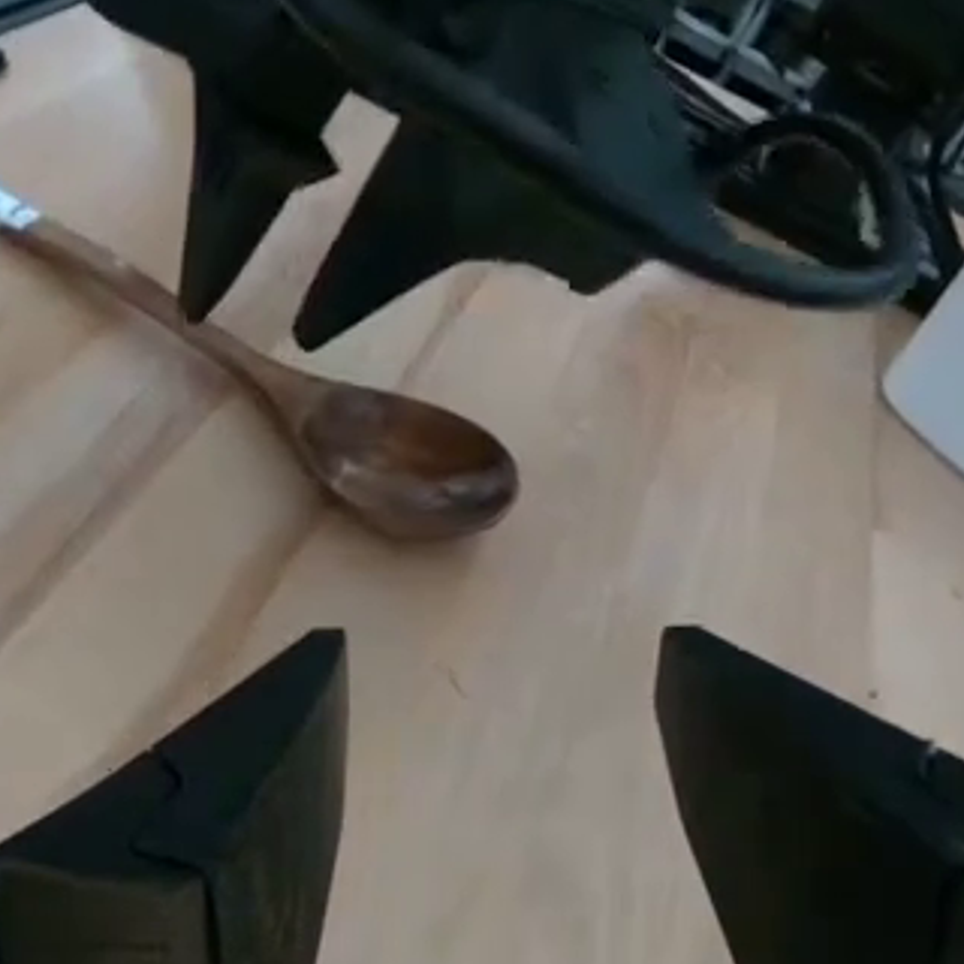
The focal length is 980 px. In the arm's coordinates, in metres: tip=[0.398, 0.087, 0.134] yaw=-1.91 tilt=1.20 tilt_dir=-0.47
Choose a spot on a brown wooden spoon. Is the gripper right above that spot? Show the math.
Brown wooden spoon: at (411, 465)
Going straight down, the gripper lands: below the image
Gap right in the image ≈ 0.024 m
Gap up in the image ≈ 0.156 m
Image right, in the arm's axes = (cos(yaw), sin(yaw)) = (cos(-1.91), sin(-1.91)) = (-0.333, -0.943)
Image up, in the arm's axes = (-sin(yaw), cos(yaw)) = (0.943, -0.333)
Move = gap right · image right + gap up · image up = 0.024 · (-0.333, -0.943) + 0.156 · (0.943, -0.333) = (0.139, -0.075) m
Goal = tip + move = (0.398, 0.087) + (0.139, -0.075) = (0.537, 0.012) m
Distance to move = √(0.139² + (-0.075)²) = 0.158 m
Lined up (within 0.02 m)? 0.158 ≥ 0.02, so no
